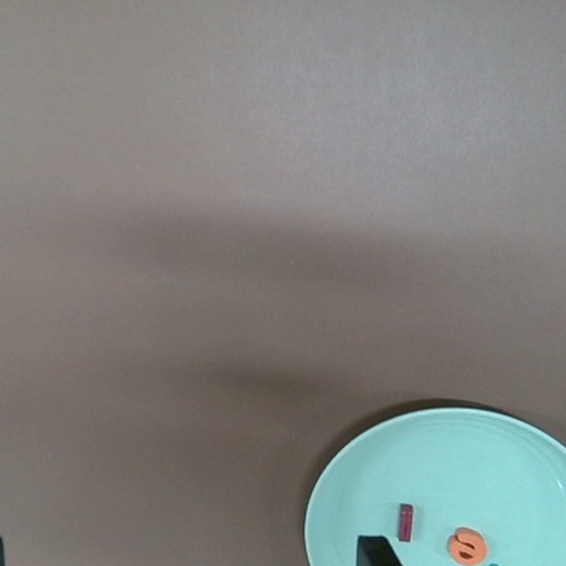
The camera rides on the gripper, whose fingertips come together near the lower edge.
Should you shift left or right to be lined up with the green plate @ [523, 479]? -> For the green plate @ [523, 479], it's right.
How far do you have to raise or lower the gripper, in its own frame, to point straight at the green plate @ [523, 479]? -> Go 6.4 centimetres down.
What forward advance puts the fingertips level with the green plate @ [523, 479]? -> 23.4 centimetres.
